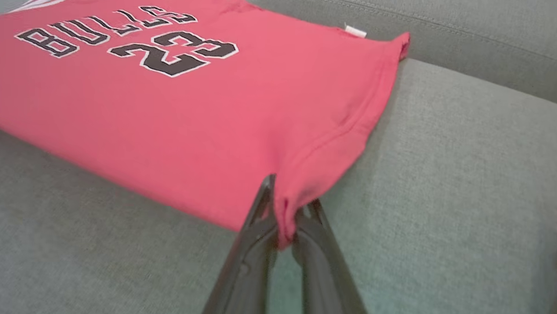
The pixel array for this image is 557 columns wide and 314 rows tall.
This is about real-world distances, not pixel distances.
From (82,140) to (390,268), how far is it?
7.73 inches

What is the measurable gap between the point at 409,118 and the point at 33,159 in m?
0.289

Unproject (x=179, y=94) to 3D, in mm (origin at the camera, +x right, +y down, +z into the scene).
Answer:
(-71, -44, 205)

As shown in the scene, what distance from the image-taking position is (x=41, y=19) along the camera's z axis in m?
0.268

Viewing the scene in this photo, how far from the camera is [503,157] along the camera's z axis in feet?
0.705

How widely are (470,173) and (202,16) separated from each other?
0.955 feet

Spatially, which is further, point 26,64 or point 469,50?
point 469,50

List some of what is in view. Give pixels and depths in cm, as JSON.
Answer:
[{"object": "back cushion", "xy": [433, 3], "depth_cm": 37.8}]

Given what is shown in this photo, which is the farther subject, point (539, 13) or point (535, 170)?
point (539, 13)

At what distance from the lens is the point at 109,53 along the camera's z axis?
234mm

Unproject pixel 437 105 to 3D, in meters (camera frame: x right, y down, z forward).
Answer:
(0.138, -0.044, 0.246)

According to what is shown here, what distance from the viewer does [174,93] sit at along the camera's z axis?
205 mm

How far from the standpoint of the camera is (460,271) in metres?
0.166

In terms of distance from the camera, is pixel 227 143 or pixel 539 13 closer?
pixel 227 143

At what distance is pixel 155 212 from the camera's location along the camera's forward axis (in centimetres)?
18.3

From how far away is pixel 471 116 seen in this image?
24.0 cm

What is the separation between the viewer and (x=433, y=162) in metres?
0.208

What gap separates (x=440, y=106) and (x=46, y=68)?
31.9cm
